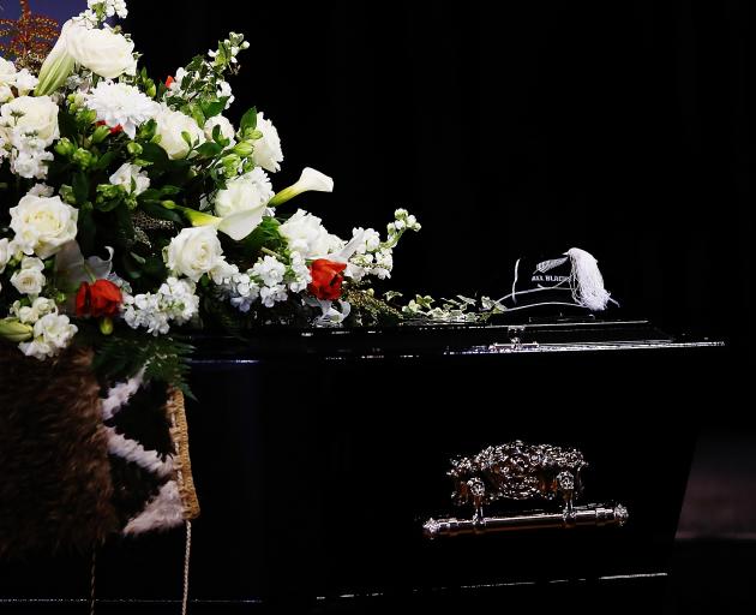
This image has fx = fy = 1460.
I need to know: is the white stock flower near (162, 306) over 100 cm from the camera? yep
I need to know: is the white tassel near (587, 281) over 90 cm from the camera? yep
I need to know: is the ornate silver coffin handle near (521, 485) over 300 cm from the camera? nope
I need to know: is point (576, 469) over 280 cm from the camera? nope
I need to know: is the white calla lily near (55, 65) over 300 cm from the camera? nope
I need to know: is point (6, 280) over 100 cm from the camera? yep
